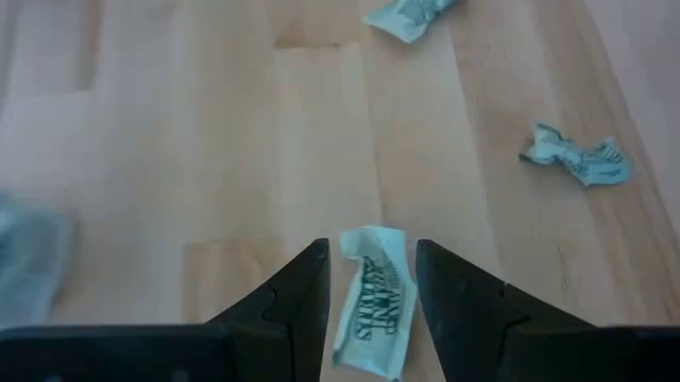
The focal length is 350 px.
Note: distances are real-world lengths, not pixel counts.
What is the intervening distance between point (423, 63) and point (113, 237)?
0.163 meters

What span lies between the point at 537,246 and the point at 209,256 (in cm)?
13.9

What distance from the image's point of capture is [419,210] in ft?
0.490

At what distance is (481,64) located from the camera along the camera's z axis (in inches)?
6.61

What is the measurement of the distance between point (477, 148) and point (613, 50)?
0.295 feet

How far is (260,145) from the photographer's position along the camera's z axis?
157mm

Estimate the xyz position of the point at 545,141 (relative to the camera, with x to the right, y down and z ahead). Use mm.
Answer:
(87, -23, 146)

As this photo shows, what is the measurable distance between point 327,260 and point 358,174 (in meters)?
0.068

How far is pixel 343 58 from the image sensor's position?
169 millimetres

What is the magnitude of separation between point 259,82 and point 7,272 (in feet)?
0.407

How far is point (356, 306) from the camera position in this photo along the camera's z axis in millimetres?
134

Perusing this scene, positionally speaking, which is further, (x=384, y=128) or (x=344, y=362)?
(x=384, y=128)

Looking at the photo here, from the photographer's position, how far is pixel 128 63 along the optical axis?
169 mm

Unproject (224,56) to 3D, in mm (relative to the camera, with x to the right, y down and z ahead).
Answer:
(-59, -68, 170)

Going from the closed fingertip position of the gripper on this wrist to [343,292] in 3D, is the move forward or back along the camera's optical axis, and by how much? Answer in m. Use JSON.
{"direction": "forward", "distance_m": 0.031}

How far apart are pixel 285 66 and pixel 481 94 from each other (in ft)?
0.314

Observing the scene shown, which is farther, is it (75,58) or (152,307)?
(75,58)

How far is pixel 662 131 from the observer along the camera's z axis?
15.8 cm

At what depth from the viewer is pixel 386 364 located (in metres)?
0.130

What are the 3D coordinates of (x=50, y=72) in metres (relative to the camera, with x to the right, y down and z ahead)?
(-0.144, -0.060, 0.167)

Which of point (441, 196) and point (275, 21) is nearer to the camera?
point (441, 196)

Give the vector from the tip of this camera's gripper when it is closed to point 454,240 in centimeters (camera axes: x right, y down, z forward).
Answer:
(3.7, 0.1, 3.6)

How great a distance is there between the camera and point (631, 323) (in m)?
0.137

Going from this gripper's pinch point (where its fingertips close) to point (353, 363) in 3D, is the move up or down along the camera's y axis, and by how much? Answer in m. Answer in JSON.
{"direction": "down", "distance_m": 0.046}

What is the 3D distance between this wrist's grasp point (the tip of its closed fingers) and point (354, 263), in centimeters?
3.6
